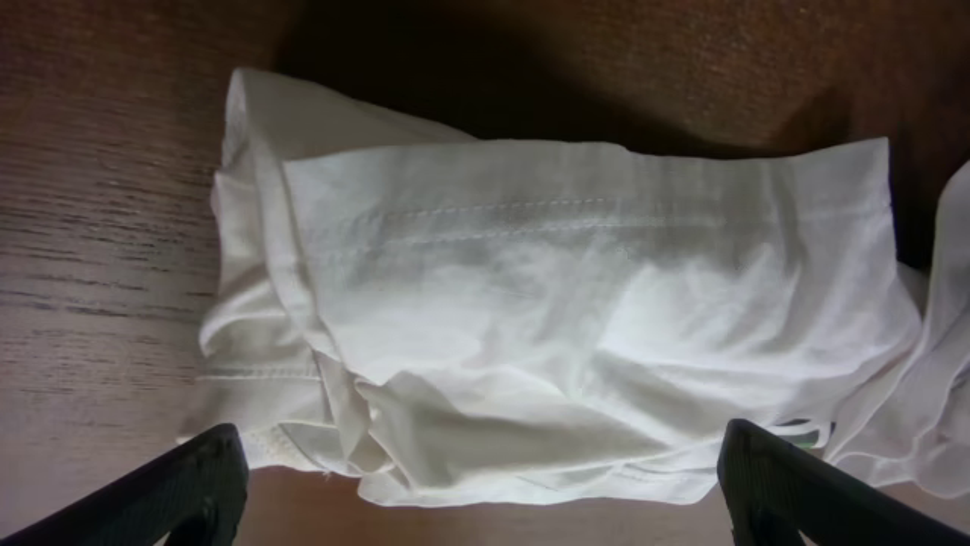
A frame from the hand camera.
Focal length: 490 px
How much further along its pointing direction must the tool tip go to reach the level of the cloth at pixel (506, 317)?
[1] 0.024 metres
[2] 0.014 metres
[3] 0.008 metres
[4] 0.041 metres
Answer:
[4] 0.041 metres
